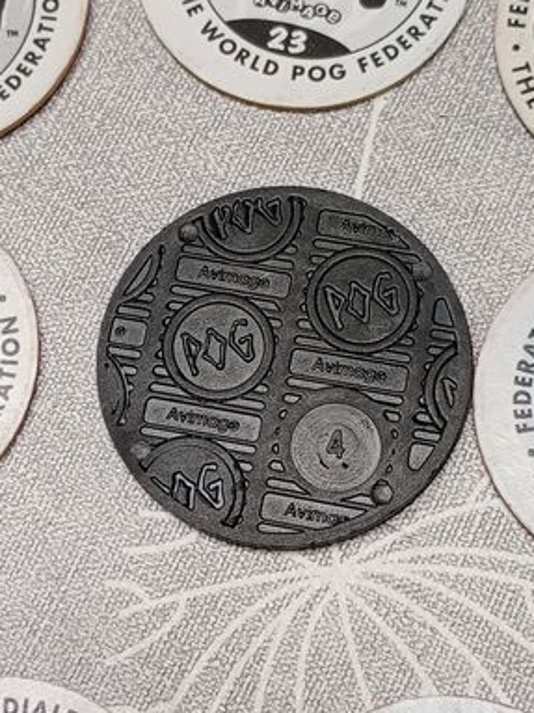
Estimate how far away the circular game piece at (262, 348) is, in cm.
15.7
